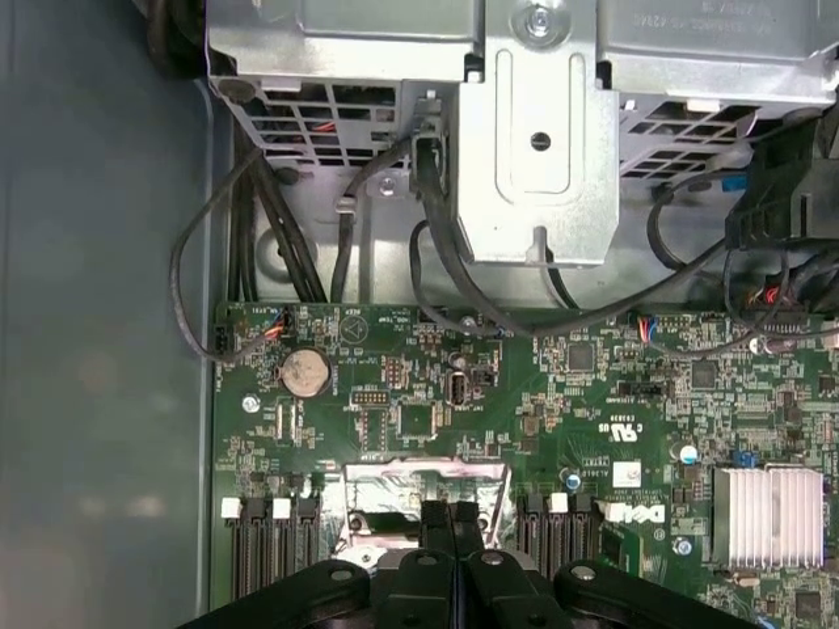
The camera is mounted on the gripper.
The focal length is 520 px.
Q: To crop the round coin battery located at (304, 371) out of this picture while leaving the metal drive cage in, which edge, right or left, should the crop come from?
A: Left
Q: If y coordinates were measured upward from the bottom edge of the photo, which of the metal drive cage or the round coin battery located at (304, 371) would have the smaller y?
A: The round coin battery
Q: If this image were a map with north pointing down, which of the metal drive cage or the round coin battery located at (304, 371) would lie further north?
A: The round coin battery
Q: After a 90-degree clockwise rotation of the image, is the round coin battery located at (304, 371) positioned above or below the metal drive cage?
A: Above
